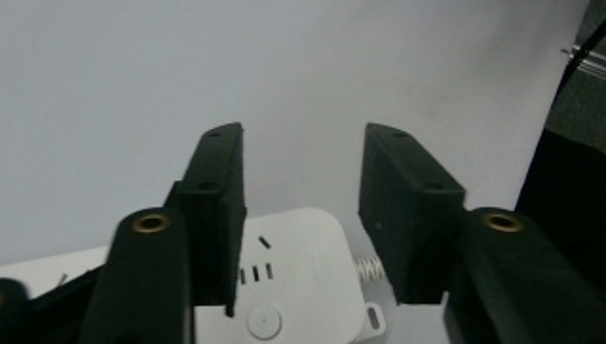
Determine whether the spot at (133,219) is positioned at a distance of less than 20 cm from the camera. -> Yes
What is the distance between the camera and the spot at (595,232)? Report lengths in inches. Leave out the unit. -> 12.4
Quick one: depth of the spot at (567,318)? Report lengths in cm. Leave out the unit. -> 5.8
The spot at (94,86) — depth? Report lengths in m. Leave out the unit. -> 0.283
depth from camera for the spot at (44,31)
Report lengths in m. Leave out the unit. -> 0.309
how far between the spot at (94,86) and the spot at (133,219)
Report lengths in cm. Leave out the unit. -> 24.8
